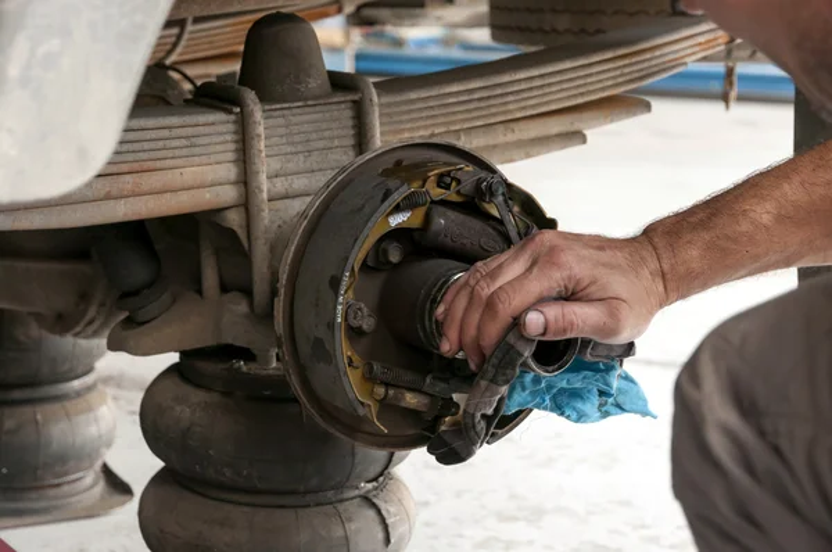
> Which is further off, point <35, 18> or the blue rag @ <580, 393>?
the blue rag @ <580, 393>
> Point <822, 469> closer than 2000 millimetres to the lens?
yep
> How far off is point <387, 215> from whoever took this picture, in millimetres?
1782 millimetres
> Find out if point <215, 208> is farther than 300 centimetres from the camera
nope
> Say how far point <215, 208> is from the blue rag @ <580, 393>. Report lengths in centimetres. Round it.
39 centimetres
